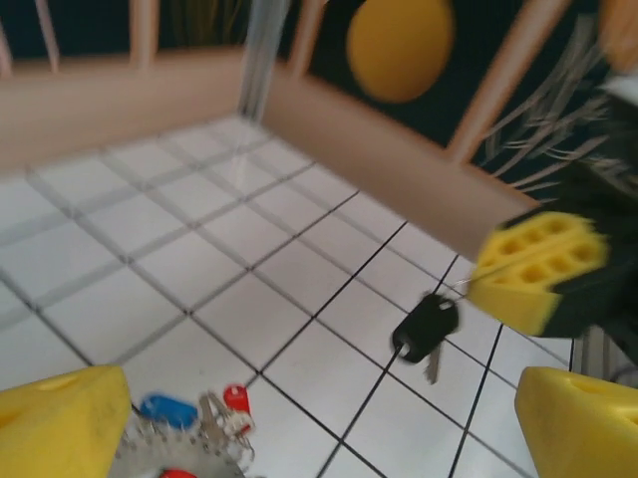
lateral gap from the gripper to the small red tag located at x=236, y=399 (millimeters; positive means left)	77
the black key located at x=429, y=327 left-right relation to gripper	right
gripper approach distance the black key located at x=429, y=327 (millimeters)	98
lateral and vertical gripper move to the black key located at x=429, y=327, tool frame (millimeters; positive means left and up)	(-57, -61)
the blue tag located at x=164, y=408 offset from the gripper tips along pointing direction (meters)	0.168
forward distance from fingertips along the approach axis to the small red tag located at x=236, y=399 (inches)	7.5
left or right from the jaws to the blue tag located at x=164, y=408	left
